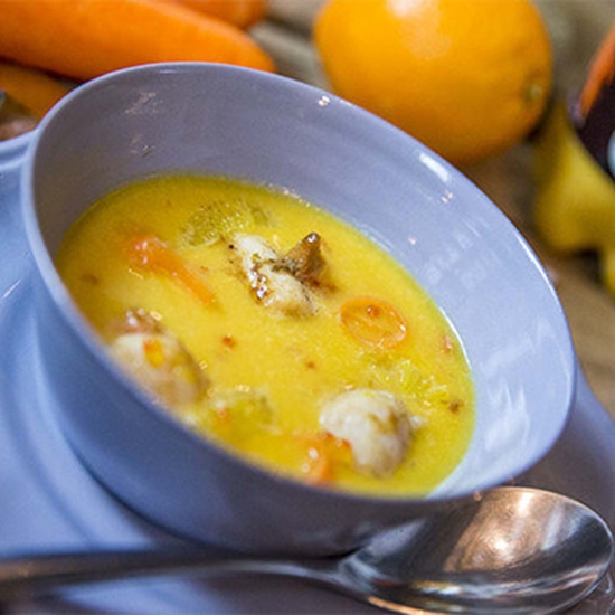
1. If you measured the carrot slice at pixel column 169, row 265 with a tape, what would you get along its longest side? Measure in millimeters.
25 mm
